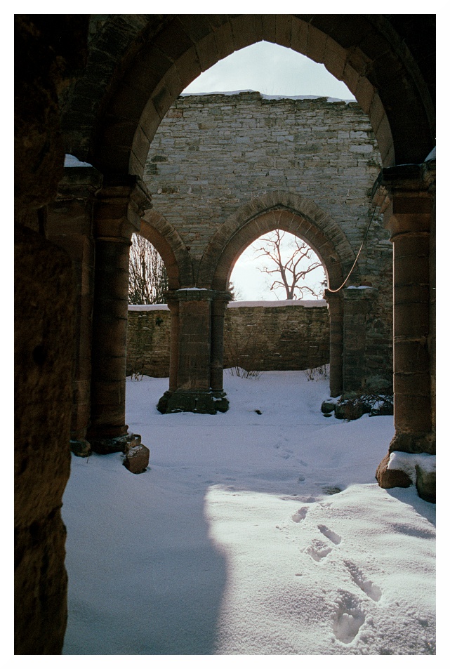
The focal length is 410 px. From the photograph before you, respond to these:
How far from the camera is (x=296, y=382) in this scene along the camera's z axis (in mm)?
11883

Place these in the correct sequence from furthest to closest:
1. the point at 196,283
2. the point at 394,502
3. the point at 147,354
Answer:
the point at 147,354 → the point at 196,283 → the point at 394,502

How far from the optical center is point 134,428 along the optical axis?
7129mm

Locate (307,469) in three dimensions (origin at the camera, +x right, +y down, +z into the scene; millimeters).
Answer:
(902, 1475, 4457)

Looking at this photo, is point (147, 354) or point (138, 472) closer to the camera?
point (138, 472)

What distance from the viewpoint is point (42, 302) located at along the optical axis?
1.04 m

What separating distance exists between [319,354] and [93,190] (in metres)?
10.4

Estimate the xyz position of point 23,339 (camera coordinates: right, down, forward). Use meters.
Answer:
(-0.49, 0.01, 1.00)

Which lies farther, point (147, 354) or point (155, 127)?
point (147, 354)

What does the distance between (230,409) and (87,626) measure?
26.4 ft

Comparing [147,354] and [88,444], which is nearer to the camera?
[88,444]

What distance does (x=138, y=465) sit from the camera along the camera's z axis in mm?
3568

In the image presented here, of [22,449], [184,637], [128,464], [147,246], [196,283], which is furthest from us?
[147,246]

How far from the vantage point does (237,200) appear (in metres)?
9.66

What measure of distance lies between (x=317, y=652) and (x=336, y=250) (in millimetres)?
8658

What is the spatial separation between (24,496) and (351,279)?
8977mm

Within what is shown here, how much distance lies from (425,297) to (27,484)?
10.7 ft

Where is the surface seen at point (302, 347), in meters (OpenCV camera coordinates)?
(2.47, 0.40, 12.97)

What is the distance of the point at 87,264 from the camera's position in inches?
140

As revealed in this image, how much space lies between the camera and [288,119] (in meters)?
9.77

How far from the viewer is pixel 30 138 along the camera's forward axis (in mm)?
1062

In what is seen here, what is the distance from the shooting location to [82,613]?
63.1 inches

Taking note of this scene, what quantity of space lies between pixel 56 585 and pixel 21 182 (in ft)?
3.57
